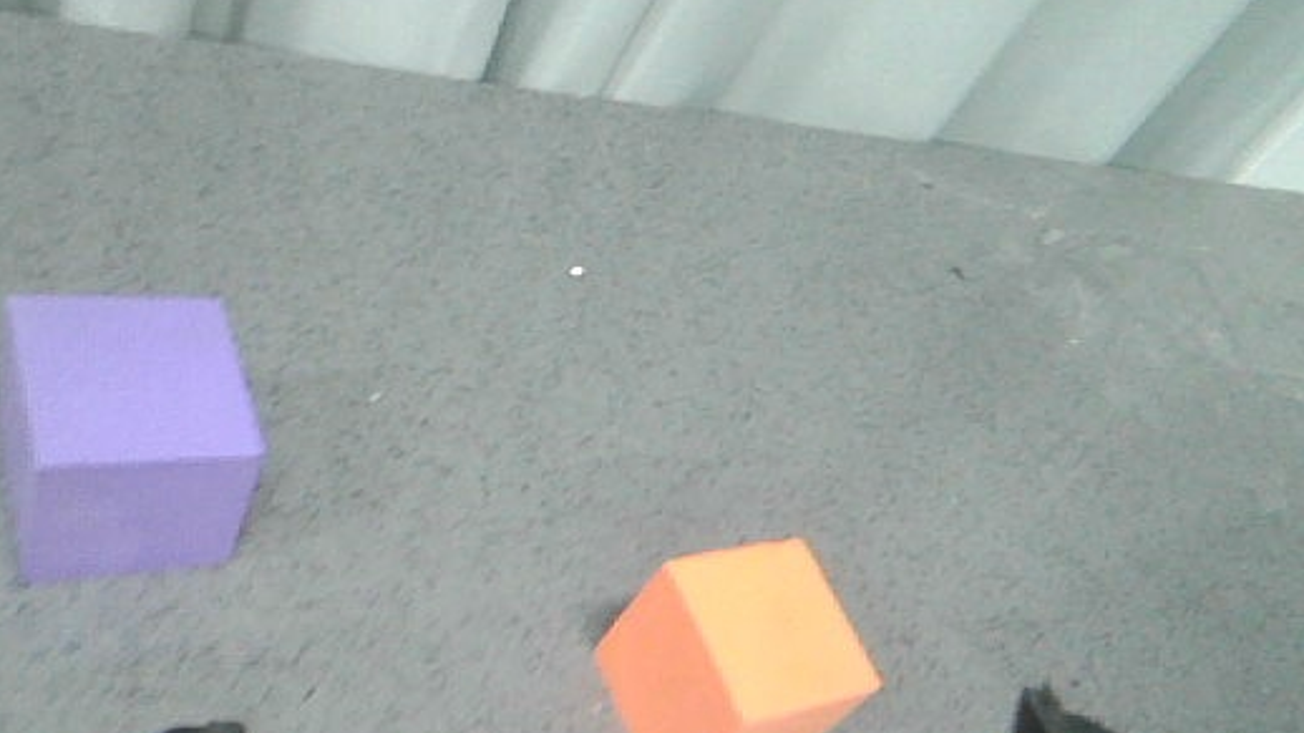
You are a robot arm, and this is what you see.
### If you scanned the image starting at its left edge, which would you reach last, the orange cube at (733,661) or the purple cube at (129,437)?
The orange cube.

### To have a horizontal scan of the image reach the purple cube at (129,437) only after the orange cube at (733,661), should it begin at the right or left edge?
Right.

